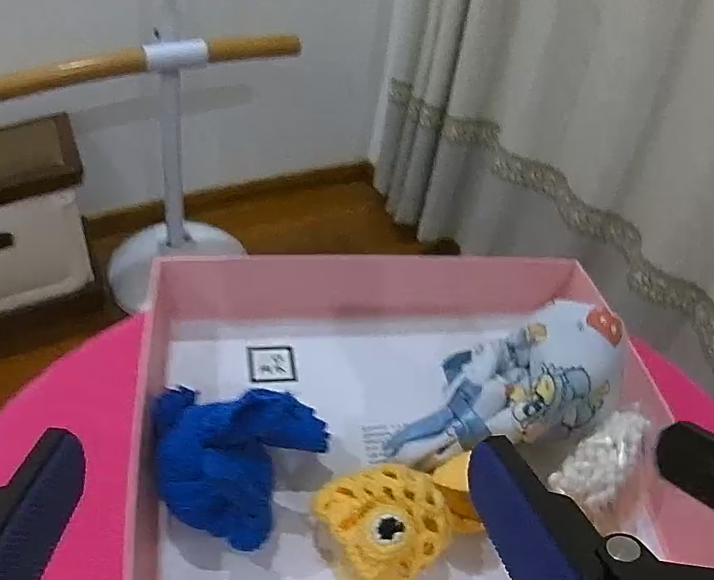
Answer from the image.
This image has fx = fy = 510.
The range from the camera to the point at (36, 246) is 0.98 m.
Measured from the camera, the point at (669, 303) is 0.95 m away.
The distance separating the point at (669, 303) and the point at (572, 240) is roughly 0.31 m.
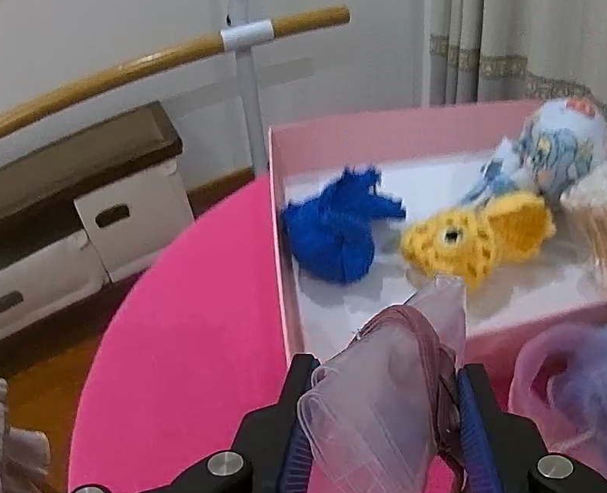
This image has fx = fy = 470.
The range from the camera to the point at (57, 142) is 1.32 m.
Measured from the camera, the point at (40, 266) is 1.14 m away.
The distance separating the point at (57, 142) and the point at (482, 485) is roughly 1.52 m.
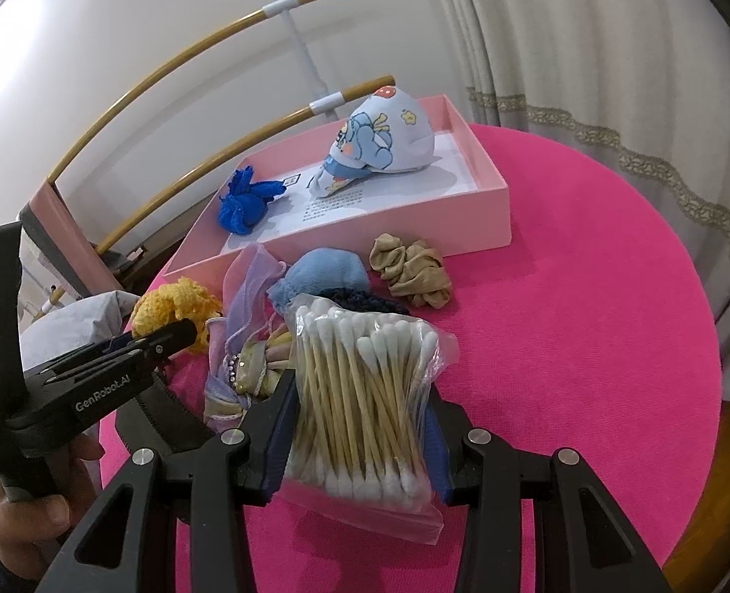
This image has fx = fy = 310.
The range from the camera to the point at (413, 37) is 1.18 m.
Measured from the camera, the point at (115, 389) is 0.10 m away.
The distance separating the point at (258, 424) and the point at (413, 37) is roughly 1.80 m.
